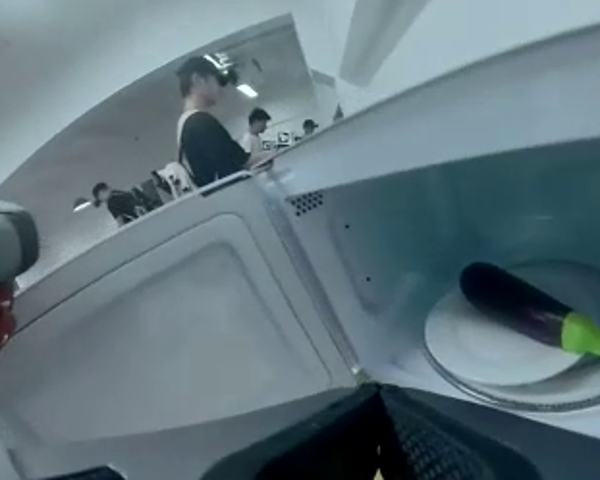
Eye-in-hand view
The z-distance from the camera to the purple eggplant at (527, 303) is 18.6cm.
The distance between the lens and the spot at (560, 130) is 6.6cm.
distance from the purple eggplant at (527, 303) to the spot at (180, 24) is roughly 269.1cm
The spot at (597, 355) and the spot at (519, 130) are 20.4cm apart.
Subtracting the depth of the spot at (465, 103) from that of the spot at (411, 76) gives 100.6cm.
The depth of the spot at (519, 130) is 7.8cm.
